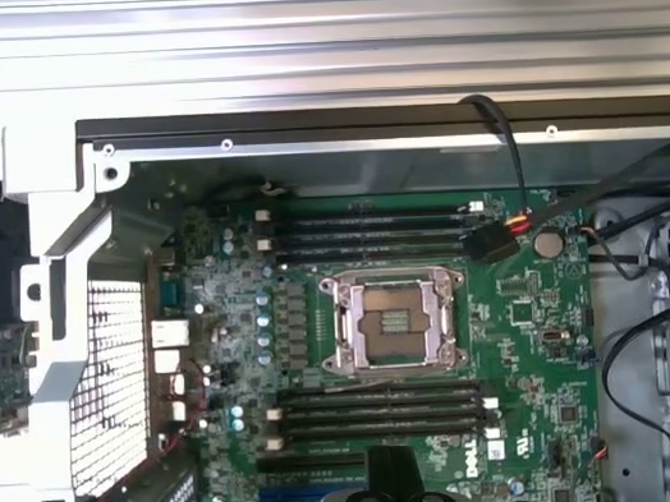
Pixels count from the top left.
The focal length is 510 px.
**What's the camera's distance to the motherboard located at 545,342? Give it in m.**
~0.351 m.

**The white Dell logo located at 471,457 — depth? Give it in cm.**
~34.6 cm.

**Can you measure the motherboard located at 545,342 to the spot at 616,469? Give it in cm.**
~10.5 cm.

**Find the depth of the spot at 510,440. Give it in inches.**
~13.7 in.

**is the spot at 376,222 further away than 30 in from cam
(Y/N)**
N.

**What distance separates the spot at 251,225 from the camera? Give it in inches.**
~14.4 in.

